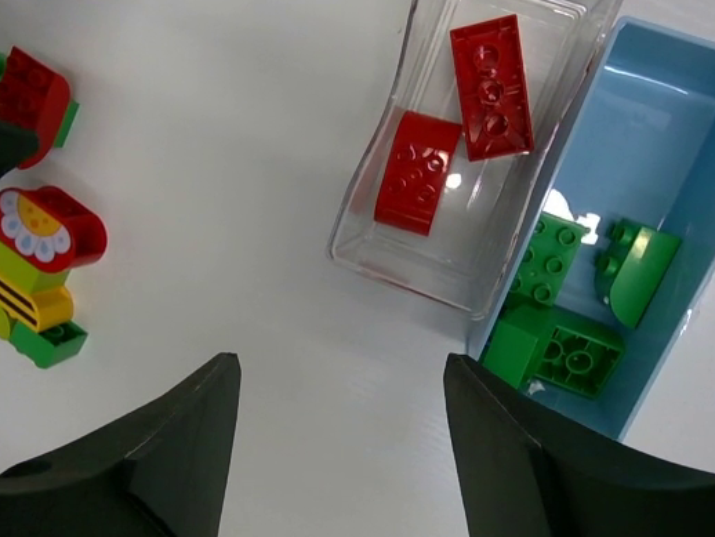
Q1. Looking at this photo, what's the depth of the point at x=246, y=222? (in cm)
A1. 33.2 cm

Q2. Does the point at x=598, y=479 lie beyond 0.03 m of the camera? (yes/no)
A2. yes

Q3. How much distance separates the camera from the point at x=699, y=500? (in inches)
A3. 1.7 in

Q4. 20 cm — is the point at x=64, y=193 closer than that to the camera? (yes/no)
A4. no

